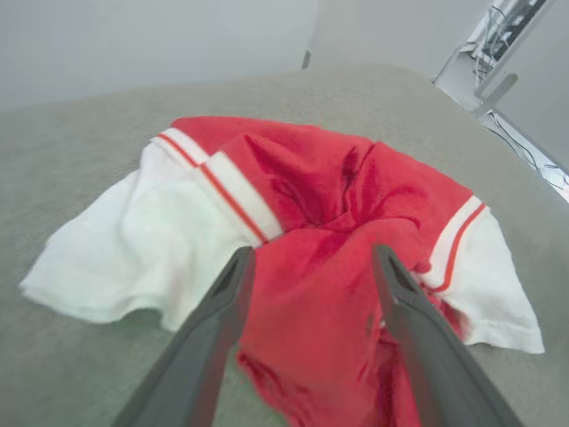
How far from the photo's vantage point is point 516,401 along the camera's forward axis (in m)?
0.188

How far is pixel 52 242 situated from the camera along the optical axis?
167 millimetres

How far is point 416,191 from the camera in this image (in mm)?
172

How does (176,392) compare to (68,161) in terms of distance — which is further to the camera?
(68,161)

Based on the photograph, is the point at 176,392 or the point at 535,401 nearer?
the point at 176,392

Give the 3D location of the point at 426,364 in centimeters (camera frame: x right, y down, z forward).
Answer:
(3.1, 3.3, 6.2)

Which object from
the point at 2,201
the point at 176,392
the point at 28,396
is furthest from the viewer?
the point at 2,201

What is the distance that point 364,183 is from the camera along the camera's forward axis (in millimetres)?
182

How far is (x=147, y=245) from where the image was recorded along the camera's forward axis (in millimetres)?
163

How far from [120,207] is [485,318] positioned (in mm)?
233

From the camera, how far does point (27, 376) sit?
5.27 inches

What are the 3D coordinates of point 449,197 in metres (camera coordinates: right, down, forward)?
(0.111, -0.011, 0.186)

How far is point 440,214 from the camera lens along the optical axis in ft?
0.577

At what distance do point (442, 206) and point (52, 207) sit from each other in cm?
23.7

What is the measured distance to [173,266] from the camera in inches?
6.34

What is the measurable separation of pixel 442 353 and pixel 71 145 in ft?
0.822

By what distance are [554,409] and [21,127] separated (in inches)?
17.45

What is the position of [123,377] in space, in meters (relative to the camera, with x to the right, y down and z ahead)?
(-0.073, 0.075, 0.141)

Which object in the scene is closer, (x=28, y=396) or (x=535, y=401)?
(x=28, y=396)

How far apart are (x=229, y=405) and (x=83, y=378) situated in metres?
0.066

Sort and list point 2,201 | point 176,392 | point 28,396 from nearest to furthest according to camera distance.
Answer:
point 176,392 → point 28,396 → point 2,201

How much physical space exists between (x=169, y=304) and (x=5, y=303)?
0.249ft

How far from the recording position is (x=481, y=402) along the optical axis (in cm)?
5.1
